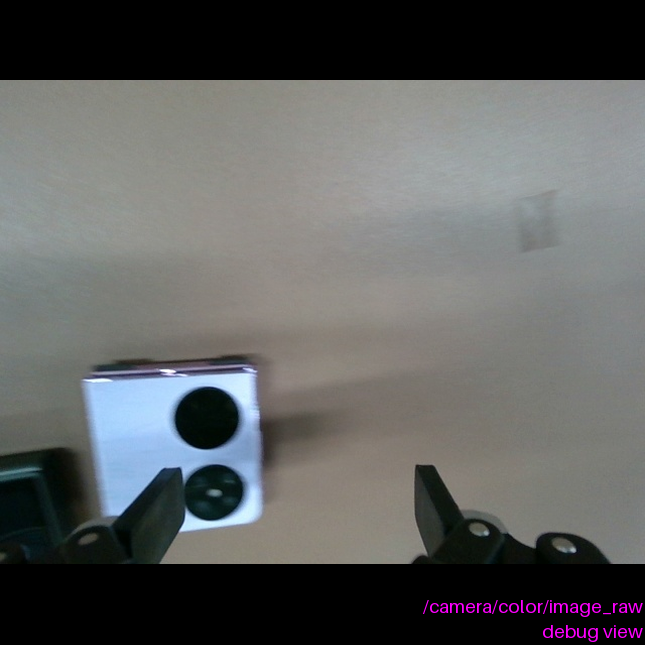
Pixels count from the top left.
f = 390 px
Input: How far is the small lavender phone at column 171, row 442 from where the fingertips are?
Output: ~6.7 centimeters
